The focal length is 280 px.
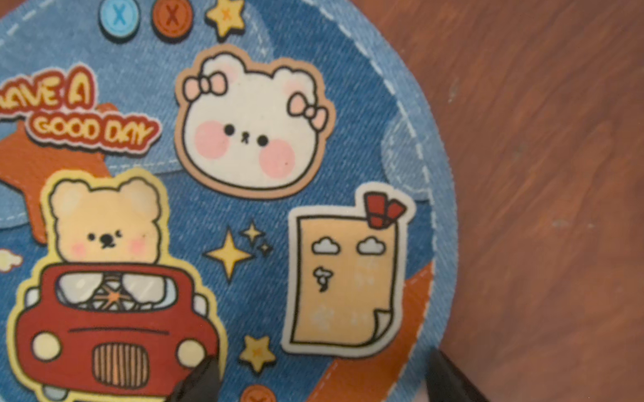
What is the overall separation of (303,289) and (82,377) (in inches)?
3.37

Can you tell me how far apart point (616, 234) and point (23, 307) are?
0.203 metres

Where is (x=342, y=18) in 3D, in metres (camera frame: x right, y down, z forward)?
(0.006, -0.054, 0.088)

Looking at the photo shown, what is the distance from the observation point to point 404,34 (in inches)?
3.53

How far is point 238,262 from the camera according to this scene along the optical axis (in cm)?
9.6

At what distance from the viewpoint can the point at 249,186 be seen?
9.3 centimetres

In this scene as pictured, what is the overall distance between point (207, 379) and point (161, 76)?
91 mm

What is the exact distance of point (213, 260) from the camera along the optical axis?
3.79 inches

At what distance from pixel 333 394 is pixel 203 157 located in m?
0.088

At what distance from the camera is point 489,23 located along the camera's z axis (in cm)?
8.7

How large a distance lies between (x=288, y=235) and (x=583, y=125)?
100 millimetres

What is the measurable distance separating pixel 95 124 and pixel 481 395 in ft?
0.452

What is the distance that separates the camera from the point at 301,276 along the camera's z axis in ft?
0.310

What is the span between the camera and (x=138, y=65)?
0.093 metres

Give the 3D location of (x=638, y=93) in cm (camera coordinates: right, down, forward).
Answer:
(9.9, -3.2, 8.6)

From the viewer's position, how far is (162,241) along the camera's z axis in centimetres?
9.6

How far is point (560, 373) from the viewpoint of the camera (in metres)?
0.094

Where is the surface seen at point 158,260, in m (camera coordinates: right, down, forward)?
(-0.056, 0.019, 0.097)
